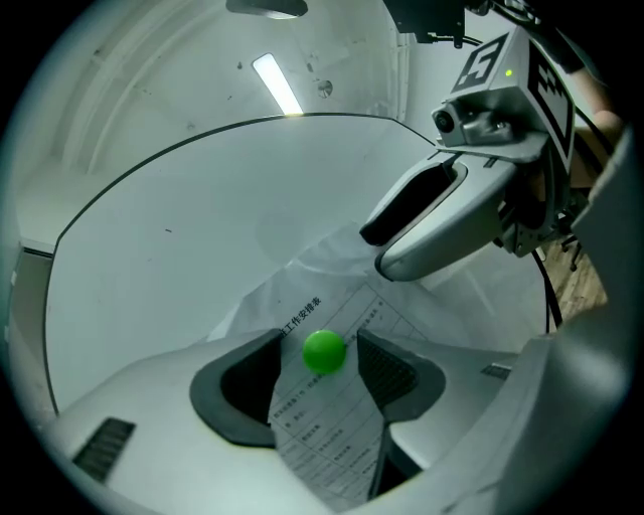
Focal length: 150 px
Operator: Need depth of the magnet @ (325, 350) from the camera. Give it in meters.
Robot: about 0.09 m
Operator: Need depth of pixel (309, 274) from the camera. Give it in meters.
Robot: about 0.12 m
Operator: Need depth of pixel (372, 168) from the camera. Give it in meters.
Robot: about 0.22 m
